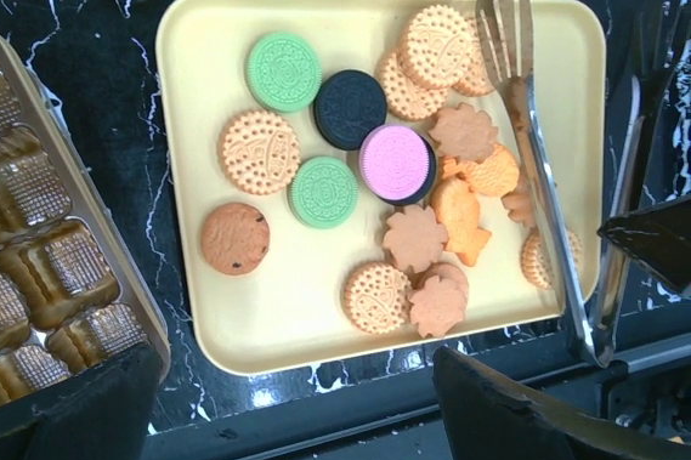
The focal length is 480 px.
Width across the brown moulded insert at [61, 270], please. (in centimetres) Use a full sentence.
The true width of the brown moulded insert at [61, 270] is 4.3cm.
How far off is the brown moulded insert at [61, 270] from whoever took this picture? (in centimetres) Use a full sentence.
By my estimate, the brown moulded insert at [61, 270] is 21.9cm from the camera.
Estimate how far from the lens the yellow tray is. (in centimetres) Use a full sentence.
The distance between the lens and the yellow tray is 30.3cm.
